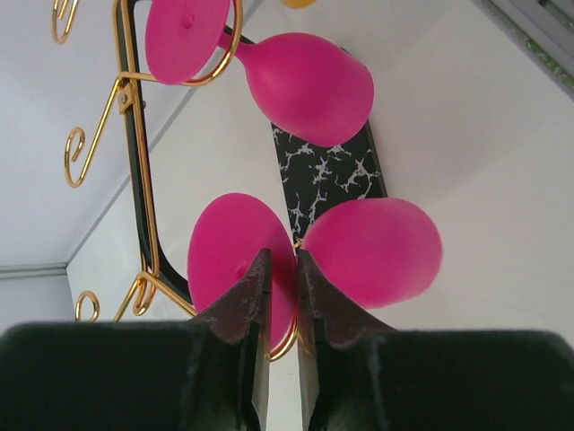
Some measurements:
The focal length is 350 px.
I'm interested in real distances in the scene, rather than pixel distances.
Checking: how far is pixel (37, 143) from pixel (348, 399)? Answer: about 79.2 cm
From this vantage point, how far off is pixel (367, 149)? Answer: about 42.5 cm
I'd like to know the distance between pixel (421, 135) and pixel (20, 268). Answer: about 109.3 cm
